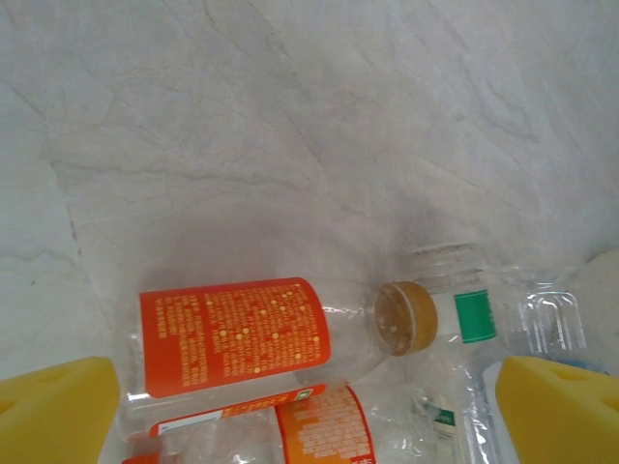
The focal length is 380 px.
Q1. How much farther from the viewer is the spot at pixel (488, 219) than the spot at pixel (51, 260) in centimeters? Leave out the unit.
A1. 10.4

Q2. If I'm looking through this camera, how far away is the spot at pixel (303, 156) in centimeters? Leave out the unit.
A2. 23.8

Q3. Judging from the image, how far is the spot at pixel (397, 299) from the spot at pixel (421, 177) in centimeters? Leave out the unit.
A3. 10.4

